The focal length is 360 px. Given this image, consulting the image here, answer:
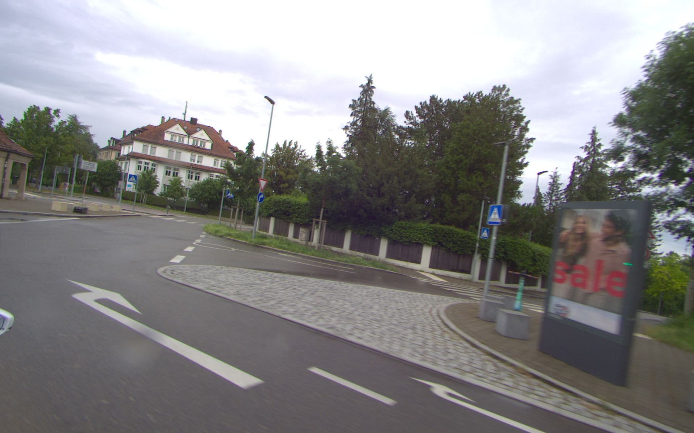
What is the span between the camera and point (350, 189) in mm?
19591

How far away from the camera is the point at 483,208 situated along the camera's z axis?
22.0 m

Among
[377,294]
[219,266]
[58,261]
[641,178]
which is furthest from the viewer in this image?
[641,178]

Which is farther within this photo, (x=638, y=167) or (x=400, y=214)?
(x=400, y=214)

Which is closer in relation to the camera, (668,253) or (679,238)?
(679,238)

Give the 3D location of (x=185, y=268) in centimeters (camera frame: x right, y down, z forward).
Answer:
(-432, 107, 945)

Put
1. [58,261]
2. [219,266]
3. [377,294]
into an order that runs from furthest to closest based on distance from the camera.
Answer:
[219,266] → [377,294] → [58,261]

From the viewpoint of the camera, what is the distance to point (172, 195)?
203 feet

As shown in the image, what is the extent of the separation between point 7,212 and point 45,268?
12078 millimetres

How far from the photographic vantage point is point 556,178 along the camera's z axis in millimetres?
34105

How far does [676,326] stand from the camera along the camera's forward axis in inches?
458

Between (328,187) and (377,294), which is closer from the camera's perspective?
(377,294)

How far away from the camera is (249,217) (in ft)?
237

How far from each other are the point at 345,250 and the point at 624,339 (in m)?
20.5

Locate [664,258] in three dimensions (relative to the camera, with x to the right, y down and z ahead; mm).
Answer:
(46967, 4648, 53103)

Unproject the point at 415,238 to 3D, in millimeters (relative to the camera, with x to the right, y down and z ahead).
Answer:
(4083, 721, 21702)

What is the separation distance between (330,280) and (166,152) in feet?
215

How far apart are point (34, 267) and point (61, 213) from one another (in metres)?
14.6

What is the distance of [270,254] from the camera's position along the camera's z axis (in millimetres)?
17189

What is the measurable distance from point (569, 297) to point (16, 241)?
1265cm

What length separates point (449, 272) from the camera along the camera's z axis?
2170cm

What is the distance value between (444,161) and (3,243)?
21703 millimetres

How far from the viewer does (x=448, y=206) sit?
76.4 ft
